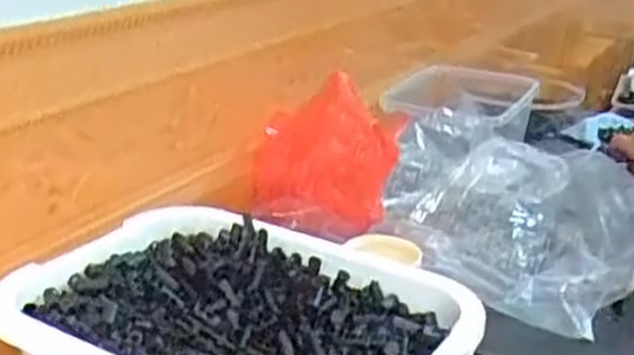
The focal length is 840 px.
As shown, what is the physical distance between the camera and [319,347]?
51.8 cm

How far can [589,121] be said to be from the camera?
1223 millimetres

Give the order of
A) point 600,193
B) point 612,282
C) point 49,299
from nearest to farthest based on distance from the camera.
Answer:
point 49,299, point 612,282, point 600,193

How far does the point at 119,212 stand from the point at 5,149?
12.8 cm

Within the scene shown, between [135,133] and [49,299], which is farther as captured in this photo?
[135,133]

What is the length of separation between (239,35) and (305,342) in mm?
338

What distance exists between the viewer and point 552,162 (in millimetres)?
880

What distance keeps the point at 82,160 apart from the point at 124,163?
0.05 metres

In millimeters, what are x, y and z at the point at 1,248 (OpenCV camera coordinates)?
(-206, 46, 553)

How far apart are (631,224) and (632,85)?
3.712 ft

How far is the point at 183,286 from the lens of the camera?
1.758ft

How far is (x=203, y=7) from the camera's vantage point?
2.232 ft

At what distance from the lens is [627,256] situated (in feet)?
2.64

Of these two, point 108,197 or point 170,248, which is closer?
point 170,248

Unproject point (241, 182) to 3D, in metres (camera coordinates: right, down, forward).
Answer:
(-0.070, 0.004, 0.786)

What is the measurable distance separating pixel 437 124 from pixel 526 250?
20.3cm

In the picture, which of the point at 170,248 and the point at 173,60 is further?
the point at 173,60

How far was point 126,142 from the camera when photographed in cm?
64.4

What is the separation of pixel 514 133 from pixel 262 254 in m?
0.80

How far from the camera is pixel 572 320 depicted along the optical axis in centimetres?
69.0

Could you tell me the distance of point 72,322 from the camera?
47.8cm

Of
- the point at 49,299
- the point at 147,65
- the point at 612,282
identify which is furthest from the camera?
the point at 612,282

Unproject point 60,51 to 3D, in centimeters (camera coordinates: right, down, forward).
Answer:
(-17.0, -8.4, 55.7)
